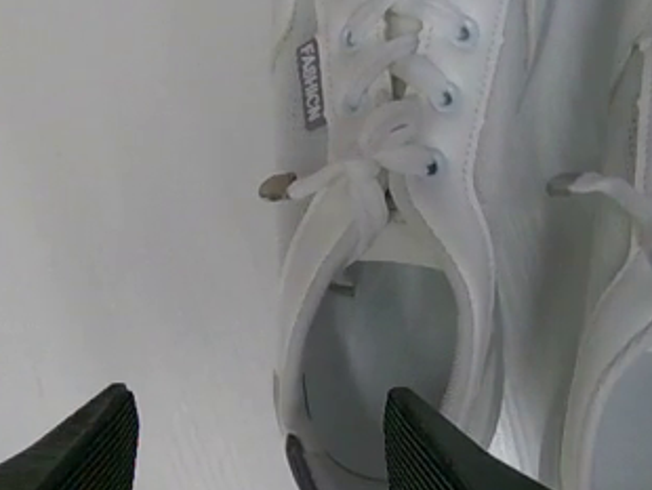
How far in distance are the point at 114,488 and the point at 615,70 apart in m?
0.185

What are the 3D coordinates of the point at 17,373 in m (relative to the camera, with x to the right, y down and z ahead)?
(-0.132, 0.055, 0.342)

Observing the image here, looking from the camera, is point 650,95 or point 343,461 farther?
point 343,461

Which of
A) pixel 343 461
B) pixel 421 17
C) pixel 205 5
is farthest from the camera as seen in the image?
pixel 205 5

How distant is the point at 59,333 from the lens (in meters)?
0.336

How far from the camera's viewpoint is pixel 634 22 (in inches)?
9.22

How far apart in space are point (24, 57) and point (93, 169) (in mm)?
55

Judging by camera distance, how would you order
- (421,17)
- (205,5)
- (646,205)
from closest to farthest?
(646,205) < (421,17) < (205,5)

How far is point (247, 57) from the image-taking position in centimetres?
31.0

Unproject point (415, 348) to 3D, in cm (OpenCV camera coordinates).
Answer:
(2.9, 3.4, 27.2)

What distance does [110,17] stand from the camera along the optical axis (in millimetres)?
322

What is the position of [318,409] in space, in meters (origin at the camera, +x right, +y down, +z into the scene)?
(-0.003, 0.055, 0.273)

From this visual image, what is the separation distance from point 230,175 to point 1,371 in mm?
135

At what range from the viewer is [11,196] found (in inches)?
13.29

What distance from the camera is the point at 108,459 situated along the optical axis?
11.8 cm

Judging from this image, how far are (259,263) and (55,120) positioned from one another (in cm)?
10.4

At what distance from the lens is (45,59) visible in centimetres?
33.0

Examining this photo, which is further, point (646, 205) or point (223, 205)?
point (223, 205)

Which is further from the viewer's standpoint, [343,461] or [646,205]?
[343,461]

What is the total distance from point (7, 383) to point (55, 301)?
0.045 m

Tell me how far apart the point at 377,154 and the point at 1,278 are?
0.203 m

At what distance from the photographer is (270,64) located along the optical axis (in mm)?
308

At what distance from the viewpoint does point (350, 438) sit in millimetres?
274
